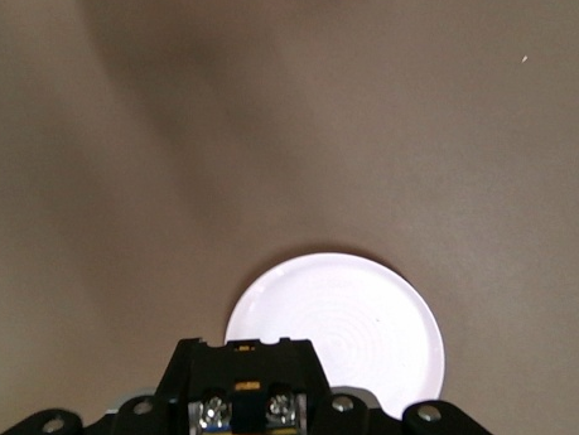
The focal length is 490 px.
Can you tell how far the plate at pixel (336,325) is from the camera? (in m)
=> 0.427 meters
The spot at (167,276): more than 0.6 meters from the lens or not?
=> No
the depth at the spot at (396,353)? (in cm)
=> 42.4 centimeters
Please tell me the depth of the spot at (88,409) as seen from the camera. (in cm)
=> 47.0 centimeters
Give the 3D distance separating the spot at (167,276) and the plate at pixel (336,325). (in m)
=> 0.156 meters
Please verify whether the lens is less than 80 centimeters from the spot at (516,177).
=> Yes
